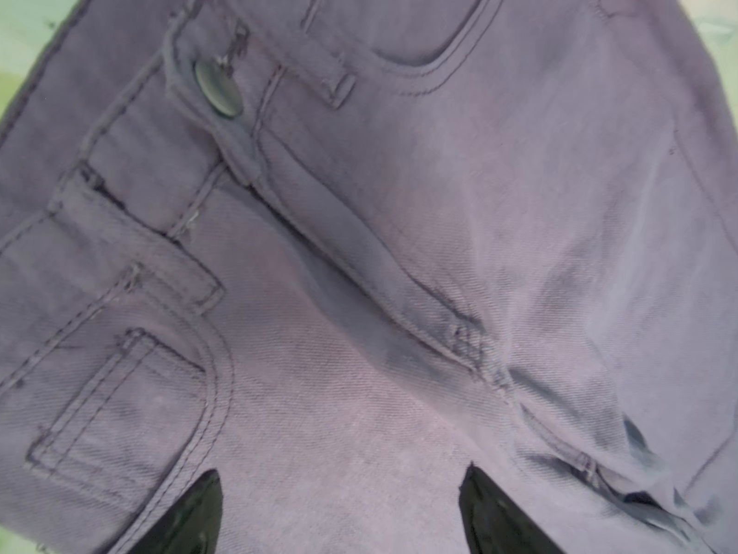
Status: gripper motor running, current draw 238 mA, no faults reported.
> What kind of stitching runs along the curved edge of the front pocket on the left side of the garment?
Double rows of stitching
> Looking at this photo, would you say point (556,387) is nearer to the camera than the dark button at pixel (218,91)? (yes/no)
No.
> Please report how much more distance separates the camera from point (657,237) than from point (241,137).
11.3 cm.
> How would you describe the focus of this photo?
The image is somewhat soft, though the seams and fabric folds can still be made out.
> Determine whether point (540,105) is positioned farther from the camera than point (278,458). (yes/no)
Yes.
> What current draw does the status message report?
238 mA
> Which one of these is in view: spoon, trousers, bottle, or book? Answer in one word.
Trousers
